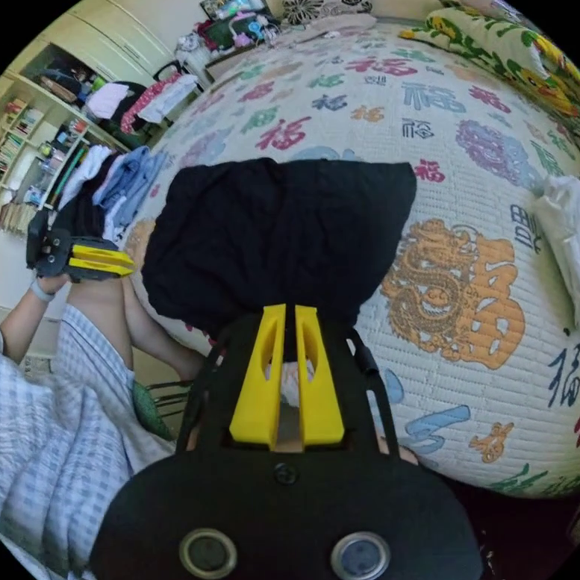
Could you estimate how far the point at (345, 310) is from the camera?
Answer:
8.3 in
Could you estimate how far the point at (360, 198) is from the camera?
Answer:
9.2 in
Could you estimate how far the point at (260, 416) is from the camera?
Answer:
2.3 in
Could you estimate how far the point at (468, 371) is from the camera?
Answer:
6.2 in
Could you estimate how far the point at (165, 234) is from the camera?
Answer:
13.7 in
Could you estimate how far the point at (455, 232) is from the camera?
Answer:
7.9 in
